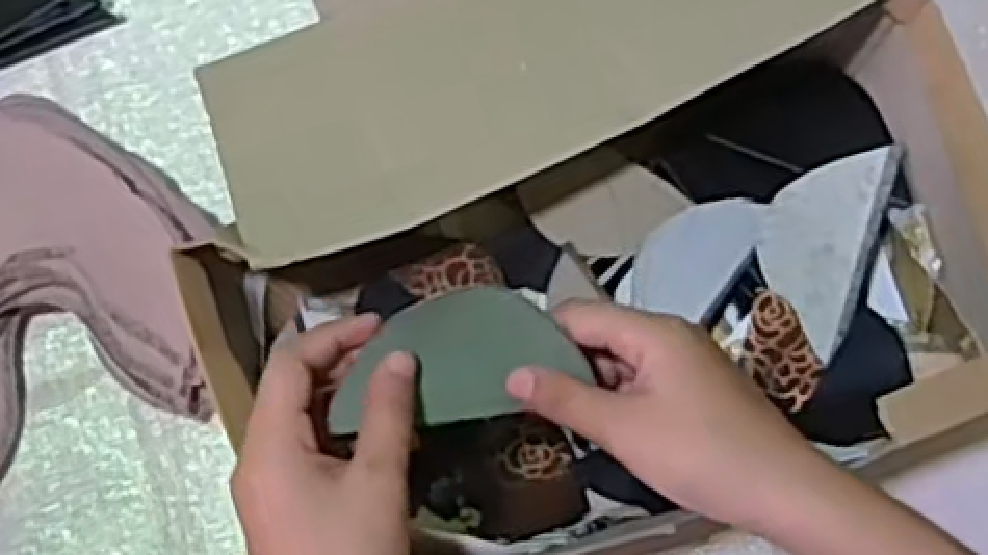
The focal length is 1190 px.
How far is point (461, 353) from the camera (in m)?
0.44
